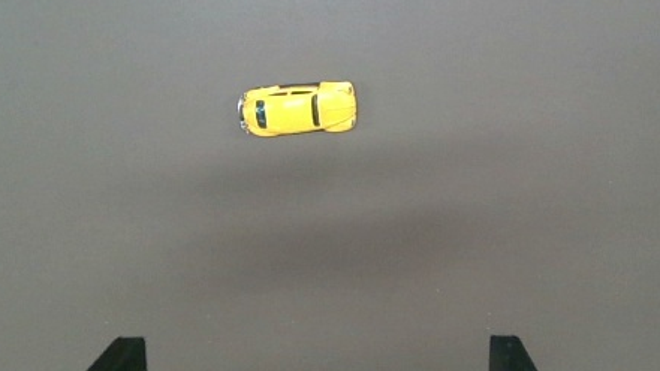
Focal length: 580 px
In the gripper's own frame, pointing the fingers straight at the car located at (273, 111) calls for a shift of 6.7 cm to the left and 4.3 cm up.
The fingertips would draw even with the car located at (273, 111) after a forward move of 37.3 cm.
